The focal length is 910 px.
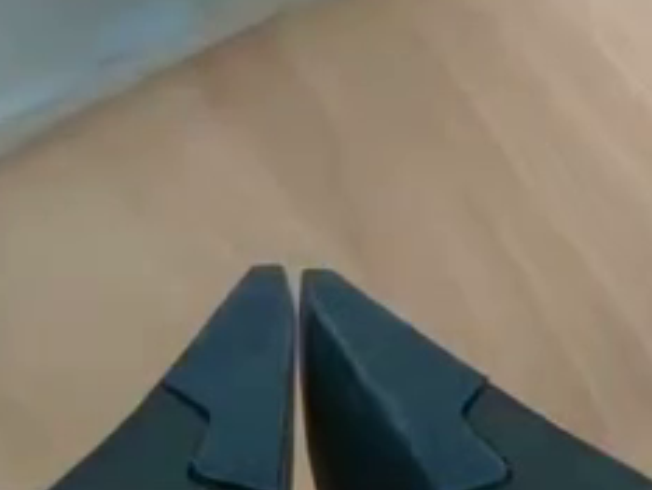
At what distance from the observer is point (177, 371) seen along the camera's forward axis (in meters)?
0.078

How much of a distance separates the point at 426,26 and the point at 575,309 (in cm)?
5.8

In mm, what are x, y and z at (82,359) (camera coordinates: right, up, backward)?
(-44, -20, -162)

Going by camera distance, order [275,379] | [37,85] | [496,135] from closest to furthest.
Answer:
[275,379] → [37,85] → [496,135]

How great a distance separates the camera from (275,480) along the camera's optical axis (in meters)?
0.063

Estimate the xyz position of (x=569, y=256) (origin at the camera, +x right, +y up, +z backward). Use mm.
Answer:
(43, -1, -171)

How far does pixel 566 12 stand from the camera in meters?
0.175

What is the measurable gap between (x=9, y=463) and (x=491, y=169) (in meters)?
0.101

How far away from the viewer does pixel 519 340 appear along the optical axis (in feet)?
0.555

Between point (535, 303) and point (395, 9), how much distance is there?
0.196 feet

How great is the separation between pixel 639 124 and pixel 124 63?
0.315ft

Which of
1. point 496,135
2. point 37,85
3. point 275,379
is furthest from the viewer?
point 496,135

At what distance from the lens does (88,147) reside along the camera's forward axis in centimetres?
16.2

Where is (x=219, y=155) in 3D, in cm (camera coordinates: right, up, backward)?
(-2.0, 1.7, -16.6)

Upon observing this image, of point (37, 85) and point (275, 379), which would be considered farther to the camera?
point (37, 85)

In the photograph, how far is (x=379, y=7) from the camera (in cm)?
17.0

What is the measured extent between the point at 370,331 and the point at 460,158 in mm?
89

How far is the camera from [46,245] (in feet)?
0.529

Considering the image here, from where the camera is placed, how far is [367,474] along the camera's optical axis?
7.7cm

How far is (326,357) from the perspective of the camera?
87mm

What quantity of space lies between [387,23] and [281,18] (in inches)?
0.79

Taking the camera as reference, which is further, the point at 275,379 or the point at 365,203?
the point at 365,203
